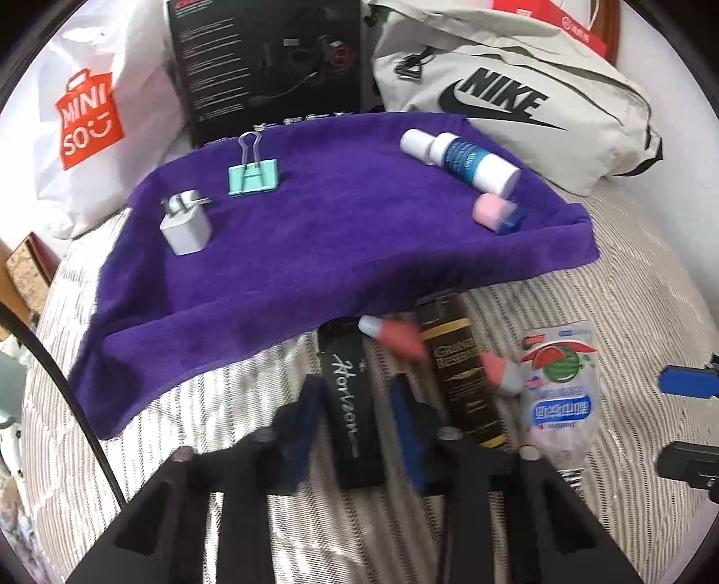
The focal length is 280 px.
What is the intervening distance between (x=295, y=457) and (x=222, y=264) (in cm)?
13.6

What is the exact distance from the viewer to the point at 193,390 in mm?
124

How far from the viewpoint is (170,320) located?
10.3cm

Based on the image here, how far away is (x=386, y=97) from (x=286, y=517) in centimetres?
41.0

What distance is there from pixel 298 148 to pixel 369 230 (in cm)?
13.4

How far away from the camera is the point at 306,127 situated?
22.1 centimetres

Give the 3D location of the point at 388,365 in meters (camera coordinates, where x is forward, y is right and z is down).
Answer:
(0.132, 0.016, 0.026)

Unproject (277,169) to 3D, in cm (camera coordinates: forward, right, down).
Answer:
(19.9, -6.5, -11.7)

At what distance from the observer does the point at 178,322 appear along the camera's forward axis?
10.4 cm

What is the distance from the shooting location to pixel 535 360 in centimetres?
11.4

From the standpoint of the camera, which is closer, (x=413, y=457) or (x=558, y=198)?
(x=413, y=457)

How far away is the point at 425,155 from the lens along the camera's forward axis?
21.3 cm

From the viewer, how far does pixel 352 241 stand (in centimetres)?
17.0

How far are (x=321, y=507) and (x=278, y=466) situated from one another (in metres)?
0.048

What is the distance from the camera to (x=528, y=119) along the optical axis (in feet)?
0.636

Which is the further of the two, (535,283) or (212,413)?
(535,283)

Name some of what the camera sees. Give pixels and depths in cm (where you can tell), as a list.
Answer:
- white Miniso bag (90, 117)
- teal binder clip (252, 178): 19.8 cm
- purple towel (337, 252): 16.5 cm
- white charger (187, 227): 15.4 cm
- blue-and-white bottle (463, 157): 18.9 cm
- black-and-gold box (468, 387): 10.7 cm

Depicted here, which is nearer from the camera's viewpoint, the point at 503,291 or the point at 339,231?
the point at 503,291
